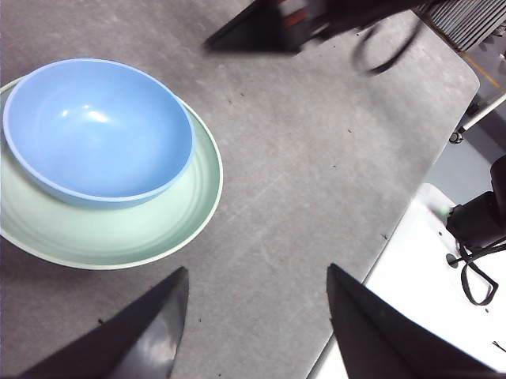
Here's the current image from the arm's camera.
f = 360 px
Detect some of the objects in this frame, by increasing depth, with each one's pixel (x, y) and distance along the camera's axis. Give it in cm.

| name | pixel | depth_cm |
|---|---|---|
| light green plate | [48, 228] | 27.3 |
| blue bowl | [96, 133] | 30.8 |

